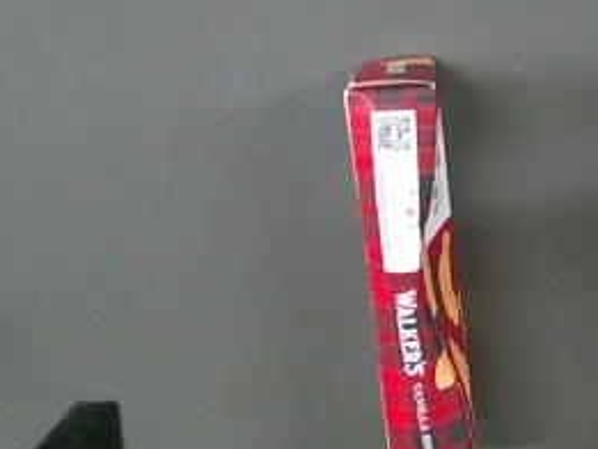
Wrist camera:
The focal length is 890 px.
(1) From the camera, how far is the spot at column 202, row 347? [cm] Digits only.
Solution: 55.3
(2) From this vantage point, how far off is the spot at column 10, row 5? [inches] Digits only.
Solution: 20.2
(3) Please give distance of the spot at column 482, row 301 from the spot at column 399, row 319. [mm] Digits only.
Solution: 122
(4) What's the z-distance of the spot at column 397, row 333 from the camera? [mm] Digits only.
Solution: 412
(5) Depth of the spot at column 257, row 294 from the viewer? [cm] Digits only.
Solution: 53.8
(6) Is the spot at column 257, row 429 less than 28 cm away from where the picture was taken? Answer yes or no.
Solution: No.
